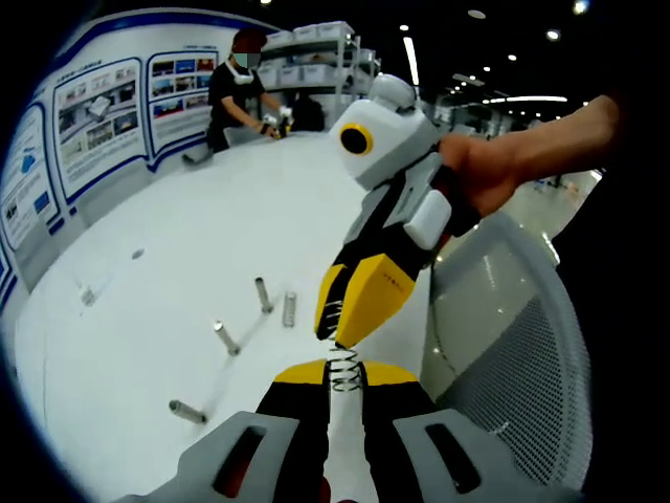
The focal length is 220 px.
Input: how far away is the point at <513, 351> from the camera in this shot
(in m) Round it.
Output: 0.17
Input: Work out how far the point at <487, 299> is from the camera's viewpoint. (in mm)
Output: 249
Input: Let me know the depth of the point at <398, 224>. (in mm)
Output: 116
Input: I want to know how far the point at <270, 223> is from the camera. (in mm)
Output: 464
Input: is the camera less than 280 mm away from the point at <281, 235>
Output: no
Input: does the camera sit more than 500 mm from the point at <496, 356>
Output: no
